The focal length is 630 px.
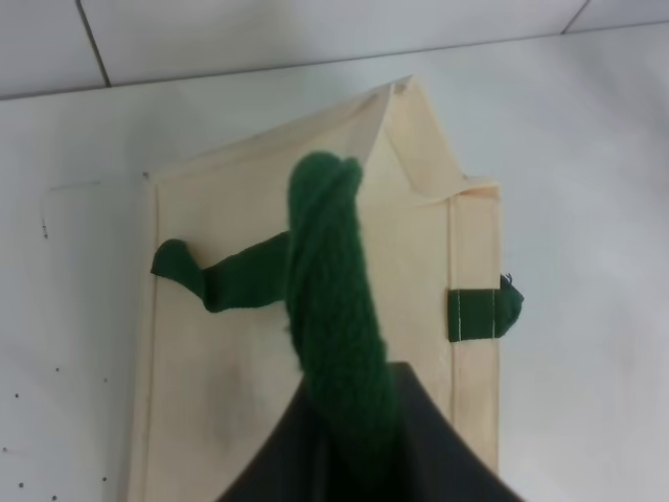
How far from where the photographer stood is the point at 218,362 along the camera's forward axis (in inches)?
17.29

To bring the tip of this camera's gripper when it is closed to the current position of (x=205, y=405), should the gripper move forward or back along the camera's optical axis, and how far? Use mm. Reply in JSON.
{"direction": "forward", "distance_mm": 316}

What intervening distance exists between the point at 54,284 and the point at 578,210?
42.2 cm

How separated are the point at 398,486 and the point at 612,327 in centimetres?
48.5

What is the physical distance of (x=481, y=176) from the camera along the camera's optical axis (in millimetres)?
534

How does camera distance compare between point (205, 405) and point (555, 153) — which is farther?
point (555, 153)

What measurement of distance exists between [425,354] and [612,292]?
0.594 feet

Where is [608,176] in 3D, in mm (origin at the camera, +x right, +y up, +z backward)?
(232, 68, -552)

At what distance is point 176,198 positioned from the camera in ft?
1.586

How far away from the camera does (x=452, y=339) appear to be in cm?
47.5

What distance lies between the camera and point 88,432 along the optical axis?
45.3 centimetres

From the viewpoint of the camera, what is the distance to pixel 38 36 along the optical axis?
0.430 m

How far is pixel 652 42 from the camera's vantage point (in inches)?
23.10

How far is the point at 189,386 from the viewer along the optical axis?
1.463 feet

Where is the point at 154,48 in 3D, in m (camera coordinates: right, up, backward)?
(-0.137, 0.152, -0.470)

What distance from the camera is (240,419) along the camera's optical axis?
42.9 centimetres

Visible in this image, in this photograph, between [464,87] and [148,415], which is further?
[464,87]

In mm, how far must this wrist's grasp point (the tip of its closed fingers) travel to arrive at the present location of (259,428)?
318

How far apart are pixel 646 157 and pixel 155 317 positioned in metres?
0.435

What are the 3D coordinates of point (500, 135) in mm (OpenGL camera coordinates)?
(137, 102, -545)

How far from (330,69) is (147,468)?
34.2 cm

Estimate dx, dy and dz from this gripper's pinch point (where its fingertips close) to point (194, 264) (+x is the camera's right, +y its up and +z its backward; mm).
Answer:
(-106, 24, -325)

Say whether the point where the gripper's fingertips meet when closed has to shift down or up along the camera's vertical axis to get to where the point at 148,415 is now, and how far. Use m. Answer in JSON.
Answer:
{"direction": "down", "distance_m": 0.084}

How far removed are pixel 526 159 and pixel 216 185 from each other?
263 mm
